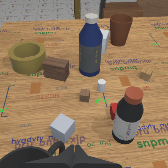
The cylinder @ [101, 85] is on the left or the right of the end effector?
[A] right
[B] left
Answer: [A] right
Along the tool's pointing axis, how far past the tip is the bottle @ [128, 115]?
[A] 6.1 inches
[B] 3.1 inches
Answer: [A] 6.1 inches
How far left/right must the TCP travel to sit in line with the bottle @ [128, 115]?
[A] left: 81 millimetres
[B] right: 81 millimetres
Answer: [B] right: 81 millimetres
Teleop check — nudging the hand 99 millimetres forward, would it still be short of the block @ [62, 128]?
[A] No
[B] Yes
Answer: [B] Yes
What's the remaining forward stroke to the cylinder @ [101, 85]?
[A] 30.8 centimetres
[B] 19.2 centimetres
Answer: [A] 30.8 centimetres
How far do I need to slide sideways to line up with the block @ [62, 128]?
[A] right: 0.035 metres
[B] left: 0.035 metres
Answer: [B] left: 0.035 metres
